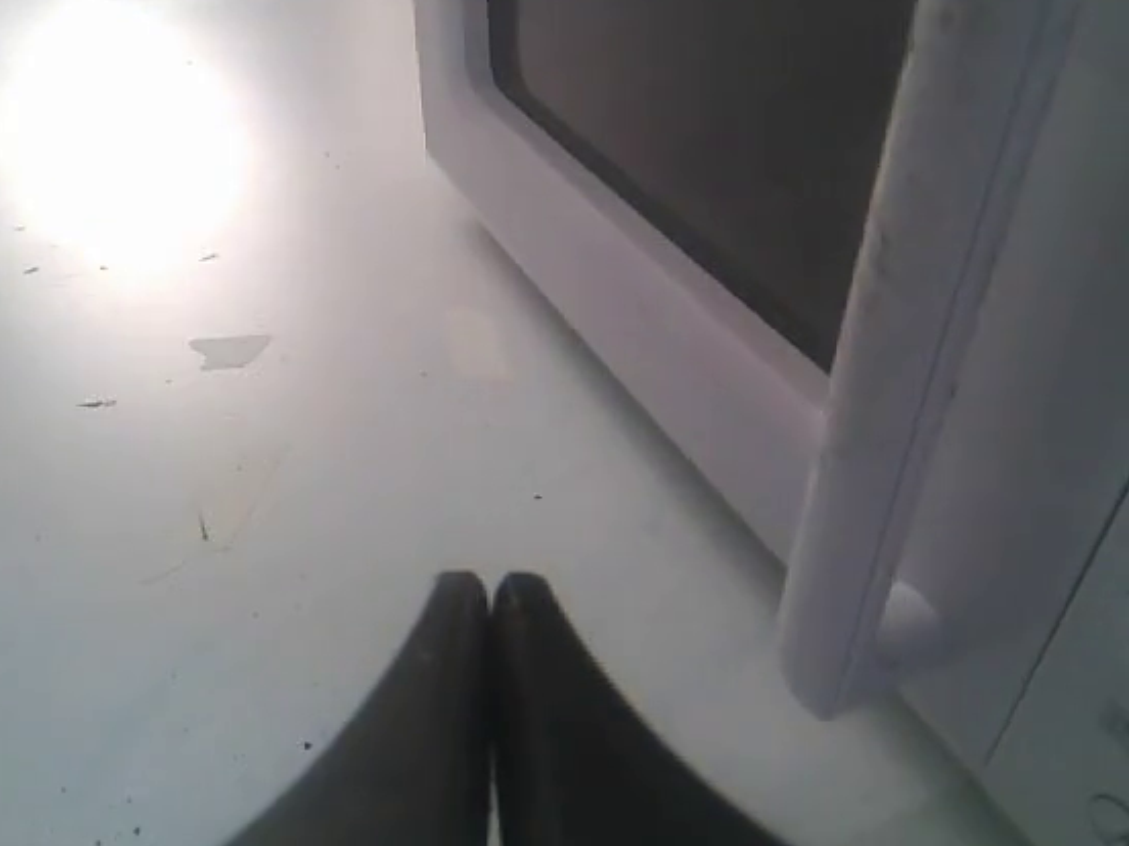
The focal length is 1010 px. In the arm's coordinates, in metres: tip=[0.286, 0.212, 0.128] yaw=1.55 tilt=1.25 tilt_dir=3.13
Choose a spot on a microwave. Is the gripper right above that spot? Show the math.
Microwave: at (919, 313)
Where the gripper would land: below the image
Gap right in the image ≈ 0.067 m
Gap up in the image ≈ 0.055 m
Image right, in the arm's axes = (cos(yaw), sin(yaw)) = (cos(1.55), sin(1.55)) = (0.021, 1.000)
Image up, in the arm's axes = (-sin(yaw), cos(yaw)) = (-1.000, 0.021)
Move = gap right * image right + gap up * image up = 0.067 * (0.021, 1.000) + 0.055 * (-1.000, 0.021) = (-0.054, 0.068) m
Goal = tip + move = (0.286, 0.212) + (-0.054, 0.068) = (0.232, 0.280) m
Distance to move = sqrt((-0.054)^2 + 0.068^2) = 0.087 m
Lined up (within 0.02 m)? 0.087 >= 0.02, so no
